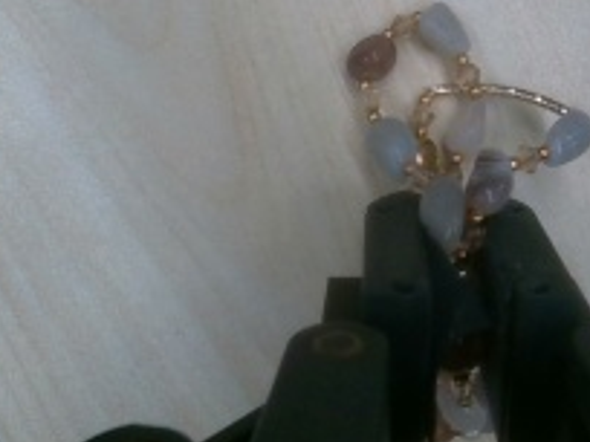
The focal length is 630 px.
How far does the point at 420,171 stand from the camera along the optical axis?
3.55 inches

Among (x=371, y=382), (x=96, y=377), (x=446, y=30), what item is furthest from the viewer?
(x=96, y=377)

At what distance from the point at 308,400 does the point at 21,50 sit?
0.274 ft

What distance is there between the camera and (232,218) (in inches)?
4.53

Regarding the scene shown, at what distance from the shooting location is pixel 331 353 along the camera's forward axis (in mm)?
71

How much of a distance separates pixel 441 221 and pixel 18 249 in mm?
78

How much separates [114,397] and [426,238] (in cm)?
7.1

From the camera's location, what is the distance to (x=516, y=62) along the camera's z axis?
104mm

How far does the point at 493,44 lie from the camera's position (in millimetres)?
104

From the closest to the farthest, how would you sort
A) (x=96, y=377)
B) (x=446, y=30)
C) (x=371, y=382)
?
(x=371, y=382) → (x=446, y=30) → (x=96, y=377)

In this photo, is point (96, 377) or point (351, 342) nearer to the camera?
point (351, 342)

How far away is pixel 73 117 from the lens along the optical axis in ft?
0.38

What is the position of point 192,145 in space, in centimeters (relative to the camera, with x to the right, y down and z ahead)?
(-1.7, -1.3, 11.3)

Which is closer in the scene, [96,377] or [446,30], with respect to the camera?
[446,30]

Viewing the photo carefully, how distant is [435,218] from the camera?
86mm

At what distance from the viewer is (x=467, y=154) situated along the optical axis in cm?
9.5

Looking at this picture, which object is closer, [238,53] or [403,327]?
[403,327]

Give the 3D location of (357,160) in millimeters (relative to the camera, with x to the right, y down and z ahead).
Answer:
(11, -11, 111)

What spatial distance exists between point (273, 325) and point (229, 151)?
33 millimetres

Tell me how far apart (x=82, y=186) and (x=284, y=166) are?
36mm

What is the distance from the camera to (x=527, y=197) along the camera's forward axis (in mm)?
105

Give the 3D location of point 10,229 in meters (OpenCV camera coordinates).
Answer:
(-0.050, 0.001, 0.120)
